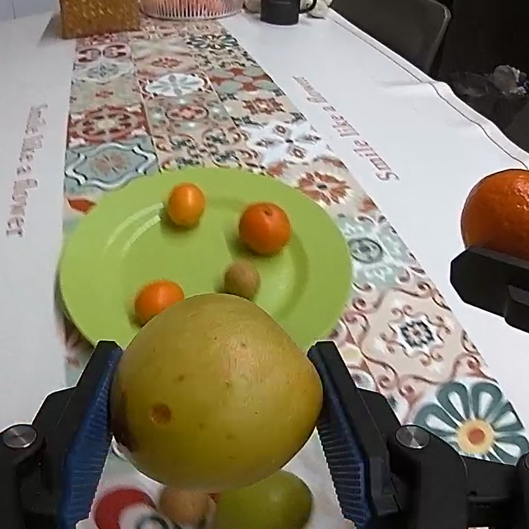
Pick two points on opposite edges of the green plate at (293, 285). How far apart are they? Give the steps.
Physical size ≈ 22.1 cm
Edges: (60, 254), (351, 260)
Size in pixels = √((351 - 60)² + (260 - 254)²) = 291 px
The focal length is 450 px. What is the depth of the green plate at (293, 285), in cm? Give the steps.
Distance from the camera = focal length · physical size / size in pixels = 450 · 22.1 / 291 = 34.2 cm
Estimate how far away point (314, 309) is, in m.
0.301
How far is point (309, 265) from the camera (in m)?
0.336
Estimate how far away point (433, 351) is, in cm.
29.1
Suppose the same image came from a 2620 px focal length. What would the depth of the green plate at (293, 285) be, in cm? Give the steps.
Distance from the camera = focal length · physical size / size in pixels = 2620 · 22.1 / 291 = 199.0 cm
